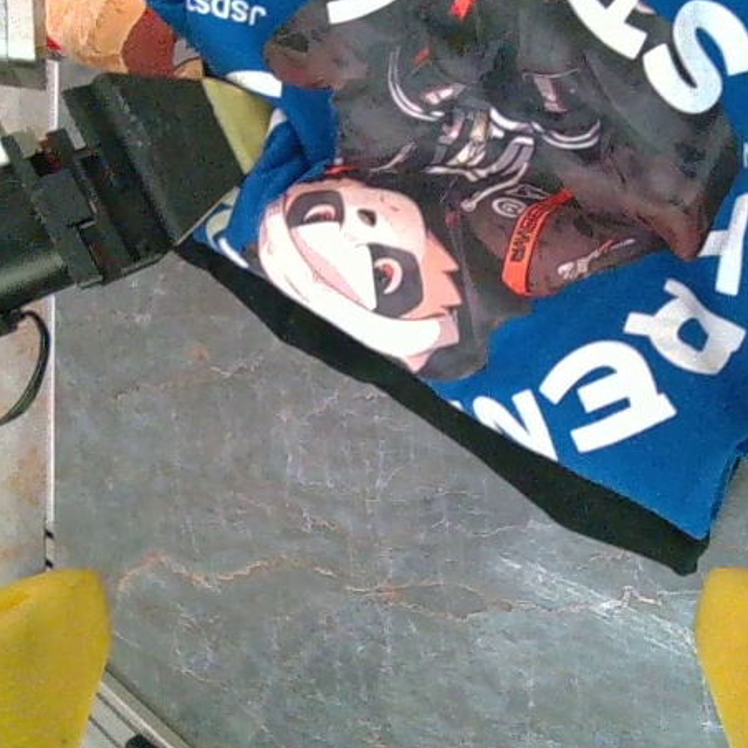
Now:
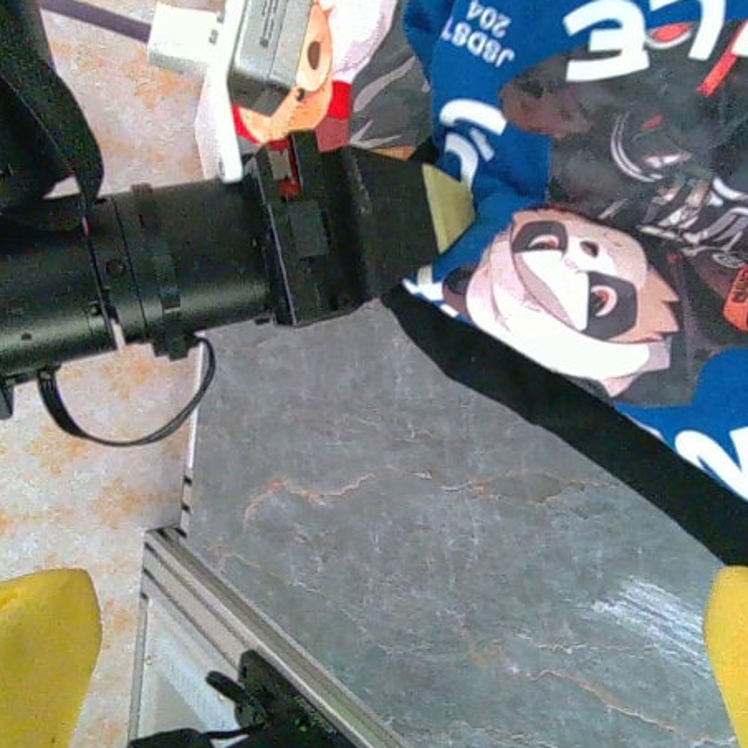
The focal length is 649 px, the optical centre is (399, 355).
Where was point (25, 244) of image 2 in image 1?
moved
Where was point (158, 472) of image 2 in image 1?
[12, 523]
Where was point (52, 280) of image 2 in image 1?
moved
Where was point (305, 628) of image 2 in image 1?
[198, 718]
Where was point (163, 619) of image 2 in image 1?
hidden
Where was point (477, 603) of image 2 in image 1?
[392, 716]
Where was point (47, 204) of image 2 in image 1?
moved
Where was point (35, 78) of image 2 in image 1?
moved
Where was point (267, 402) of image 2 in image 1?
[134, 465]
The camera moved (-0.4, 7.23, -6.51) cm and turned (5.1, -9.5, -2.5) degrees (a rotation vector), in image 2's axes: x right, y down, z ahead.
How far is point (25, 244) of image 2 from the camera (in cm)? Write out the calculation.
Same point in image 1: it moved, so can't triangulate
Estimated depth ≈ 20.1 cm
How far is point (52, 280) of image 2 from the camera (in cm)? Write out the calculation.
Same point in image 1: it moved, so can't triangulate
Estimated depth ≈ 20.3 cm
